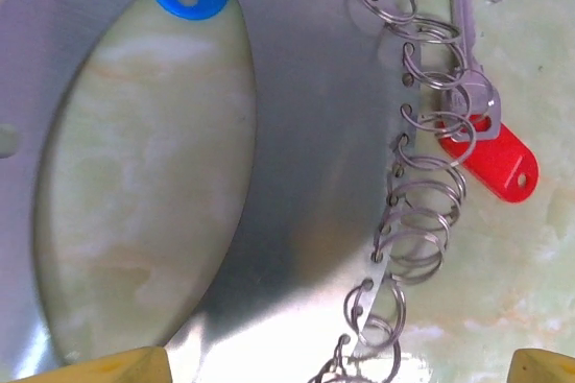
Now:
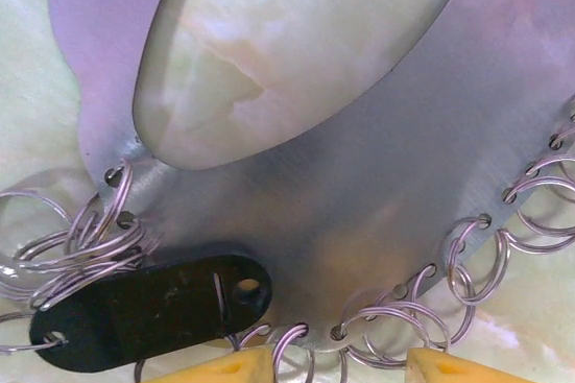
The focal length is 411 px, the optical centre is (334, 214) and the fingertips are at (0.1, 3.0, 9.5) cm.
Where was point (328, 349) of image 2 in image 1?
out of view
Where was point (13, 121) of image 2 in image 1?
out of view
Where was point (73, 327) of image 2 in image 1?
out of view
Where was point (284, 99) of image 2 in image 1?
[170, 267]
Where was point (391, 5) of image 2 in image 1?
[215, 153]
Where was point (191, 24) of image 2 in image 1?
[68, 257]
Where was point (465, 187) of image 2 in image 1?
[340, 271]
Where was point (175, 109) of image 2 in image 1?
[91, 321]
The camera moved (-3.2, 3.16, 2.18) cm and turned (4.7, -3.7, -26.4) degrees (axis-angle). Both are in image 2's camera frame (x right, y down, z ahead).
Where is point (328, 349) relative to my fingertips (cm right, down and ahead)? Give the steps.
Match in image 1: out of view, so can't triangulate
Depth: about 11.0 cm
Right of the camera = (x - centre x) * depth / focal length = (328 - 334) * 11.0 / 411 = -0.2 cm
Down from the camera = (y - centre y) * depth / focal length = (349 - 214) * 11.0 / 411 = 3.6 cm
From the fingertips = (right, down, depth) - fingertips = (-0.2, 3.6, 11.0) - (0.1, 3.0, 9.5) = (-0.3, 0.6, 1.5) cm
Would closing now pinch that exact spot? maybe
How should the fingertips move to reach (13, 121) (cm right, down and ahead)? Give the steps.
Match in image 1: out of view, so can't triangulate
Depth: about 8.8 cm
Right of the camera = (x - centre x) * depth / focal length = (13 - 334) * 8.8 / 411 = -6.9 cm
Down from the camera = (y - centre y) * depth / focal length = (121 - 214) * 8.8 / 411 = -2.0 cm
From the fingertips = (right, down, depth) - fingertips = (-6.9, -2.0, 8.8) - (0.1, 3.0, 9.5) = (-7.0, -5.0, -0.7) cm
Would closing now pinch that exact spot? no
